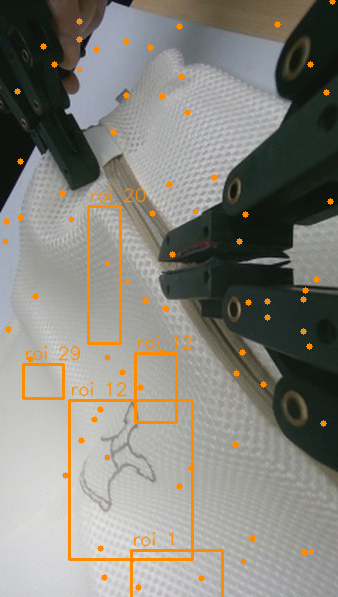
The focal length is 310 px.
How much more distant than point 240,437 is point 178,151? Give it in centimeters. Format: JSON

{"estimate_cm": 4.7}

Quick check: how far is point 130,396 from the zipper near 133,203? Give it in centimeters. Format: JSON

{"estimate_cm": 12.9}

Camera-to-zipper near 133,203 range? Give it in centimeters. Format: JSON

{"estimate_cm": 17.9}

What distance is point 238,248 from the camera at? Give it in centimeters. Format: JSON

{"estimate_cm": 8.1}

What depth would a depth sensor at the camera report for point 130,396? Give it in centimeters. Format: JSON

{"estimate_cm": 21.4}

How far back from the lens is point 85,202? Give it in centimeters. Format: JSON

{"estimate_cm": 19.3}

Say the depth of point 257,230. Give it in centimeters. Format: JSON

{"estimate_cm": 7.9}

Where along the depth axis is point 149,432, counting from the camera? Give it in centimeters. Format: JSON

{"estimate_cm": 19.0}

